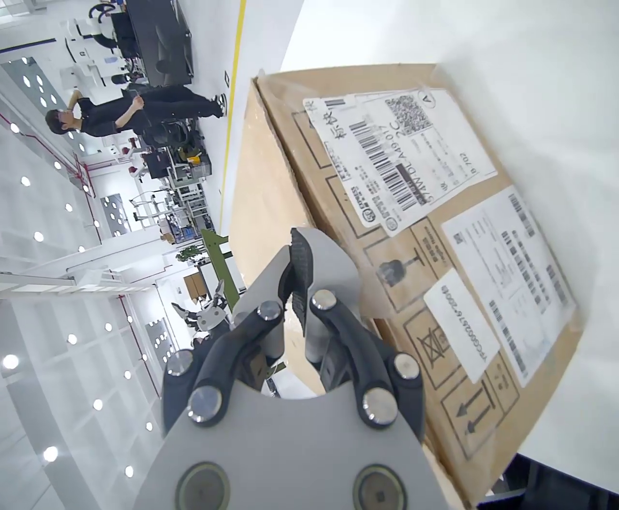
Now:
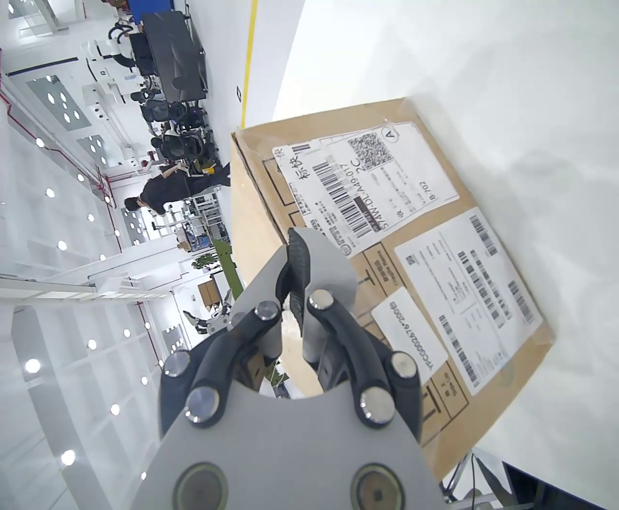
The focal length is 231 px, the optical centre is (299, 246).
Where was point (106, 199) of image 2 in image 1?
[85, 188]
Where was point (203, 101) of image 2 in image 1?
[189, 86]
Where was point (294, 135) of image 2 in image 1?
[325, 88]
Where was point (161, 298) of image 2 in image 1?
[144, 291]
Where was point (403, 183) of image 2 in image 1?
[444, 153]
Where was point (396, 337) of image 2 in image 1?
[450, 326]
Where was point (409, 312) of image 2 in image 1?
[461, 297]
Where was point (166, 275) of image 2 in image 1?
[149, 268]
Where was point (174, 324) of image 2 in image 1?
[157, 317]
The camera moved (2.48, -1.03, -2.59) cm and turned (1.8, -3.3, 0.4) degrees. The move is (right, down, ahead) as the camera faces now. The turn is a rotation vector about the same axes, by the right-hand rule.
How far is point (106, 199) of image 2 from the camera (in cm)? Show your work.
In image 1: (85, 188)
Lens distortion: too large to triangulate
Depth ≈ 600.1 cm
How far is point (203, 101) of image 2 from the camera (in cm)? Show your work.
In image 1: (189, 86)
Lens distortion: too large to triangulate
Depth ≈ 404.6 cm
